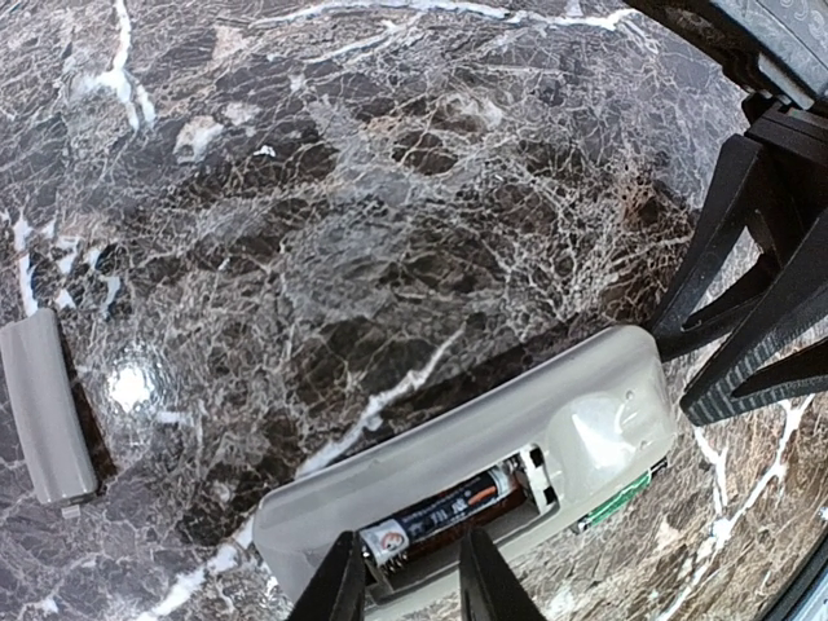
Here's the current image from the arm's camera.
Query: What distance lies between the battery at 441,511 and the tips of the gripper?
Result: approx. 1.4cm
